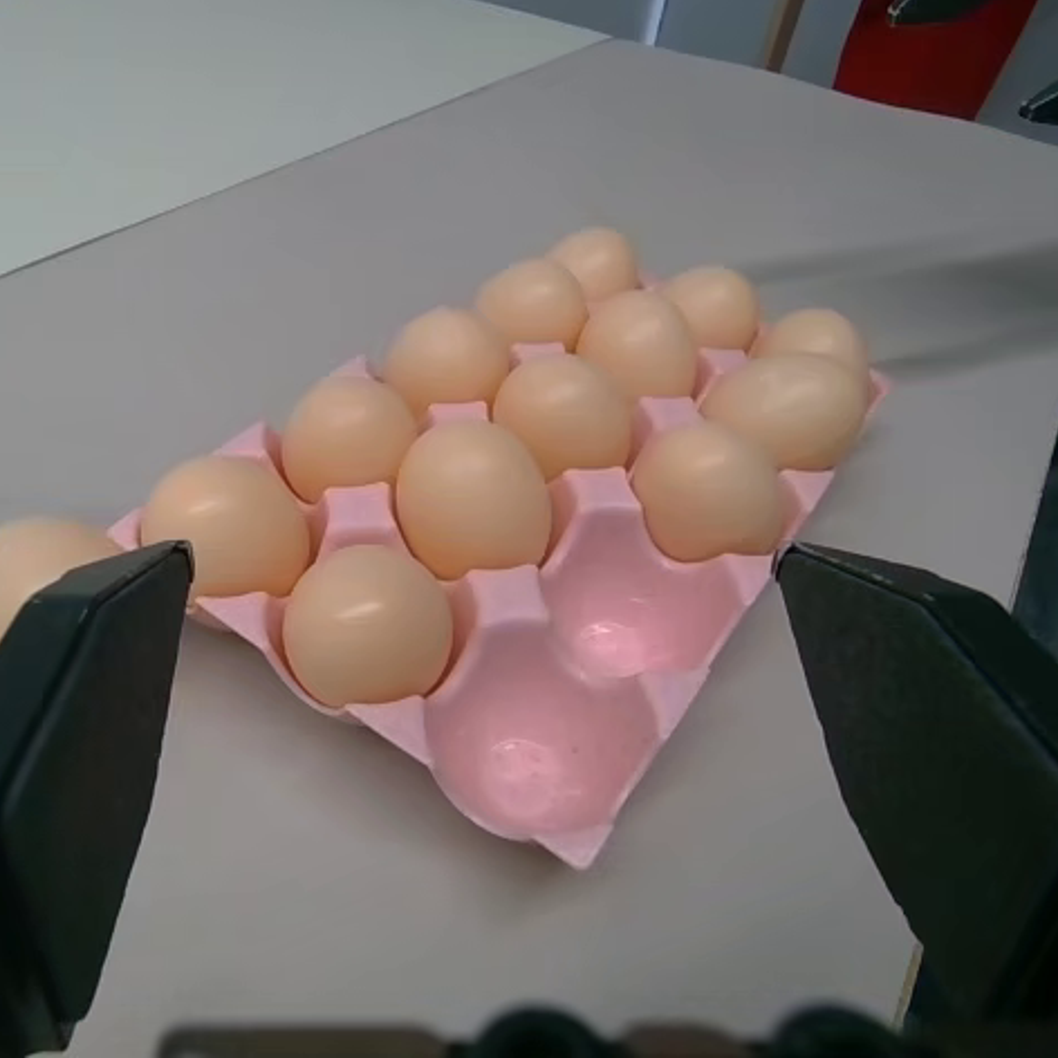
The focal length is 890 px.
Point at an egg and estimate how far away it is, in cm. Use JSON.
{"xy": [368, 615], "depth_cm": 18.4}
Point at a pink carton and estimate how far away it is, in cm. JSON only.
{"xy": [583, 655], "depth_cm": 22.5}
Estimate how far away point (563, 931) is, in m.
0.177
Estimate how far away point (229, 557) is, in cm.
20.2
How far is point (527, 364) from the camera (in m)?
0.250
